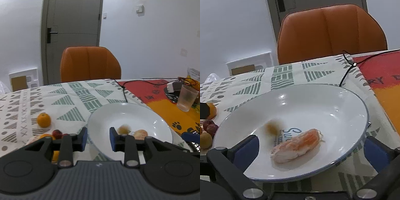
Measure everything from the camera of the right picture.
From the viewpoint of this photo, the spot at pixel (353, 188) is 17.6 cm away.
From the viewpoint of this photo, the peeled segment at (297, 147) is 22.0 cm away.
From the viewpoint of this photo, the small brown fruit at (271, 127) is 29.4 cm away.
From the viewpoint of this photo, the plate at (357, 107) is 24.8 cm away.
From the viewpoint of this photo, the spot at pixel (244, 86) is 50.6 cm away.
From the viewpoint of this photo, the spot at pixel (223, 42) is 171.7 cm away.
